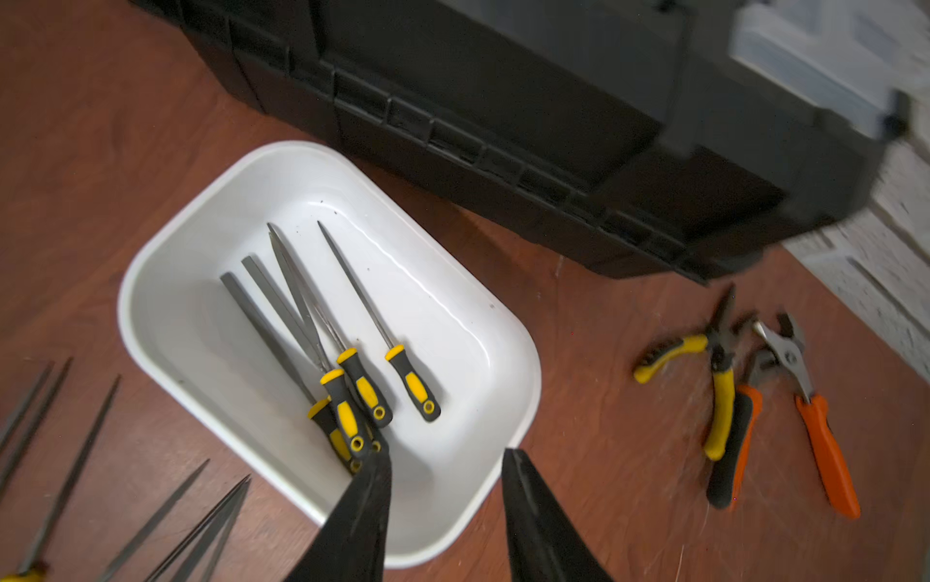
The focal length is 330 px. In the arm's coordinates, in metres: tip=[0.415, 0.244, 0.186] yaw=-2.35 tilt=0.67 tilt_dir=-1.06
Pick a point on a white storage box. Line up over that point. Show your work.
White storage box: at (192, 340)
Going straight down, the gripper lands at: (411, 396)
Offset right in the image ≈ -0.153 m
Offset up in the image ≈ 0.037 m
Image right, in the arm's axes = (cos(yaw), sin(yaw)) = (cos(-2.35), sin(-2.35)) = (-0.703, -0.711)
Image up, in the arm's axes = (-sin(yaw), cos(yaw)) = (0.711, -0.703)
Move = offset right × image right + offset up × image up = -0.153 × (-0.703, -0.711) + 0.037 × (0.711, -0.703) = (0.134, 0.083) m
New position = tip + move = (0.415, 0.244) + (0.134, 0.083) = (0.549, 0.327) m
Distance to move = √(0.134² + 0.083²) = 0.158 m
Lined up already (within 0.02 m)? 0.158 ≥ 0.02, so no
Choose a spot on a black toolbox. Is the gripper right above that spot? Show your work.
Black toolbox: at (582, 120)
Going straight down, the gripper lands at: (411, 396)
Offset right in the image ≈ 0.060 m
Offset up in the image ≈ 0.125 m
Image right, in the arm's axes = (cos(yaw), sin(yaw)) = (cos(-2.35), sin(-2.35)) = (-0.703, -0.711)
Image up, in the arm's axes = (-sin(yaw), cos(yaw)) = (0.711, -0.703)
Move = offset right × image right + offset up × image up = 0.060 × (-0.703, -0.711) + 0.125 × (0.711, -0.703) = (0.047, -0.131) m
New position = tip + move = (0.415, 0.244) + (0.047, -0.131) = (0.462, 0.113) m
Distance to move = √(0.047² + (-0.131)²) = 0.139 m
Lined up (within 0.02 m)? 0.139 ≥ 0.02, so no
